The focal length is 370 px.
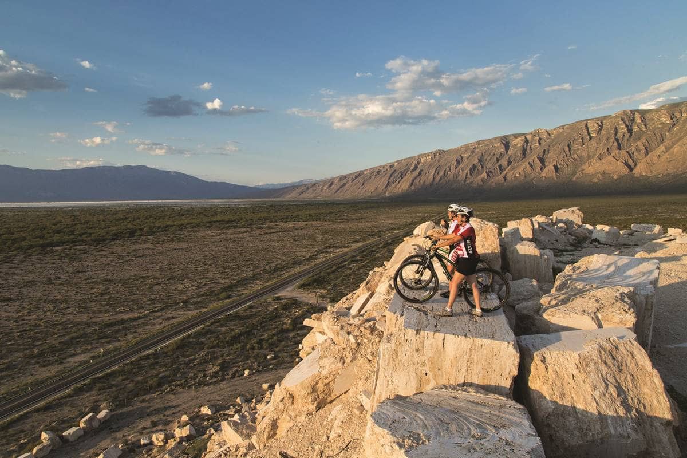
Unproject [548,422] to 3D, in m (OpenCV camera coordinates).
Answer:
(2.89, 2.72, 5.18)

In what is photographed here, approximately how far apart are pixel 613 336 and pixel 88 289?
83.6 ft

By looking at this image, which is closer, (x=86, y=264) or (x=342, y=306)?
(x=342, y=306)

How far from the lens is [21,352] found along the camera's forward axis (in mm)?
13617

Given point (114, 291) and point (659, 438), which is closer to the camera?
point (659, 438)

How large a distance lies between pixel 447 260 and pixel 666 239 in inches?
1003

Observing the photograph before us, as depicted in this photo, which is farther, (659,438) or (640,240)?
(640,240)

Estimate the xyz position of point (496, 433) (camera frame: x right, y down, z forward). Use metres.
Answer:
(1.75, 2.34, 4.22)

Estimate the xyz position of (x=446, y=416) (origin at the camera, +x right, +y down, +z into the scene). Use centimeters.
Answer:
(126, 229, 450)

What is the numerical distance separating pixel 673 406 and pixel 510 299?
3677 mm

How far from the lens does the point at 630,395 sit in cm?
531

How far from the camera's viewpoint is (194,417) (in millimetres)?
9281

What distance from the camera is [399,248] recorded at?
15.2m

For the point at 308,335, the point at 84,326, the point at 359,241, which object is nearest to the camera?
the point at 308,335

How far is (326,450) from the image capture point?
564 cm

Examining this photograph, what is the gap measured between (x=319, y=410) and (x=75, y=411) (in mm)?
7494

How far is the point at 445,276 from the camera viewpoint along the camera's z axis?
8641 mm

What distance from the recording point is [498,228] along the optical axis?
975 centimetres

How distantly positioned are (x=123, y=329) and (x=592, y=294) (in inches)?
665

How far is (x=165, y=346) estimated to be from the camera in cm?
1373

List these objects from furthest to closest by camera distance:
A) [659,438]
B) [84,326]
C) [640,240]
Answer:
[640,240]
[84,326]
[659,438]

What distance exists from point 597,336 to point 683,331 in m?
5.68

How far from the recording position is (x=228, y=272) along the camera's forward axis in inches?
1032
